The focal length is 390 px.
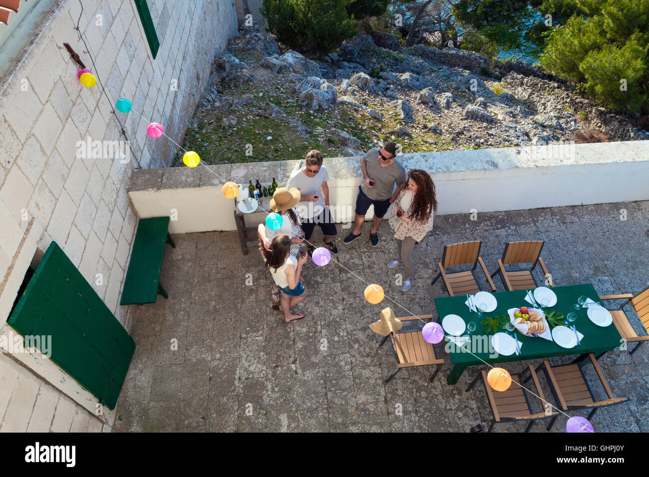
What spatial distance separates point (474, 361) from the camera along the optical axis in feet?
13.1

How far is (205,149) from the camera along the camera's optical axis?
23.9 ft

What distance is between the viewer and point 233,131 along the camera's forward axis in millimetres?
7898

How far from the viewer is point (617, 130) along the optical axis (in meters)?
14.0

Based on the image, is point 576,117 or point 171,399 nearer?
point 171,399

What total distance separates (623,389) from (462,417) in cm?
191

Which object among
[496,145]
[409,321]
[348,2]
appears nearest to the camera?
[409,321]

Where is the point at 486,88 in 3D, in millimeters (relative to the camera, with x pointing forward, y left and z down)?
(17359, -7180, -6651)

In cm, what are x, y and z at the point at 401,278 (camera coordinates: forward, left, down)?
(538, -106, 55)

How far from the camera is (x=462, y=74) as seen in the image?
60.6 ft

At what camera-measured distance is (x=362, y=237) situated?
5.79 metres

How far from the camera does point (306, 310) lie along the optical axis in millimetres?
5074

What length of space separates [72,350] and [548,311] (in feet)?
15.8

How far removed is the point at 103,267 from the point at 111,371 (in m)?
1.13

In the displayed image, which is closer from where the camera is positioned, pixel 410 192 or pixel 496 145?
pixel 410 192

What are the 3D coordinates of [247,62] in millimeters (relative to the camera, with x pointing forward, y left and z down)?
(12258, 2407, -5506)

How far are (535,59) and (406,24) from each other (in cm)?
975

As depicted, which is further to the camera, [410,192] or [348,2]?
[348,2]

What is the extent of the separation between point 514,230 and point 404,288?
2066 mm

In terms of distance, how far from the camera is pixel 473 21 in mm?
25078

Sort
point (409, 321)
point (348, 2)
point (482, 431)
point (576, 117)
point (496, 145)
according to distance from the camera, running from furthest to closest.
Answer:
1. point (348, 2)
2. point (576, 117)
3. point (496, 145)
4. point (409, 321)
5. point (482, 431)

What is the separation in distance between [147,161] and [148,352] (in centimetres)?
263

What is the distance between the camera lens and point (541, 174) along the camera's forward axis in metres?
5.54
